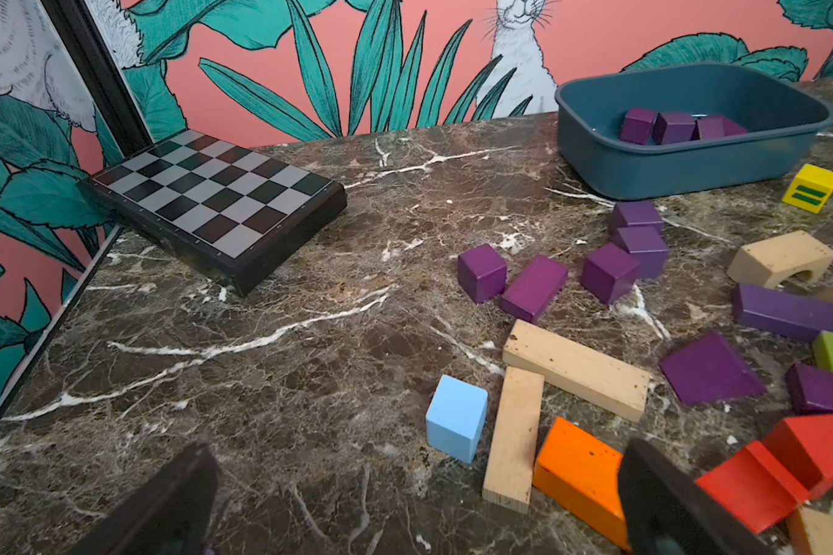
The light blue cube at [455, 418] width? ~0.031 m
Estimate the purple cube at [480, 262]'s real width, not how big it looks in the image. ~0.041 m
Which is nearer to the camera, would you say: the orange block at [578, 464] or the yellow cube at [811, 188]? the orange block
